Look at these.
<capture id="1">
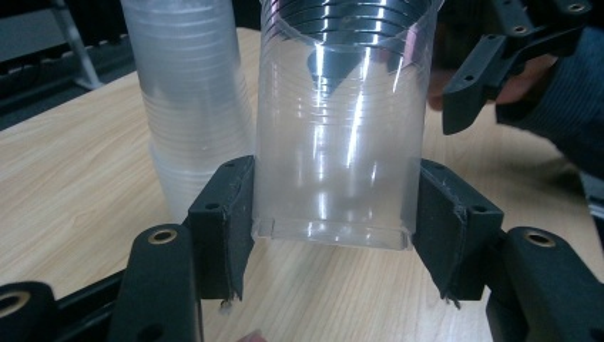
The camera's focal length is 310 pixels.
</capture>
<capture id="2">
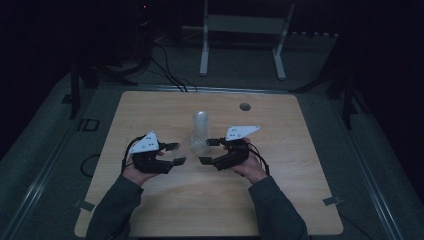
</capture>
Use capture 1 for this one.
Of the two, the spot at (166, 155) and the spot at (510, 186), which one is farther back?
the spot at (510, 186)
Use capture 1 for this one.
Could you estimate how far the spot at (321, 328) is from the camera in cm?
20.2 centimetres
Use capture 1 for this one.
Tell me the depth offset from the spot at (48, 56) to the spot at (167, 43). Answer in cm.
-153.0 centimetres
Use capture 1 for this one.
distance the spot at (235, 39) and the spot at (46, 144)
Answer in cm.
29.5 centimetres
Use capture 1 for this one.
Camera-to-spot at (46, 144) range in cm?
33.3 centimetres
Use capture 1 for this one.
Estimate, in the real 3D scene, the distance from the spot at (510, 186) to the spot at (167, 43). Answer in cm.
33.6 centimetres
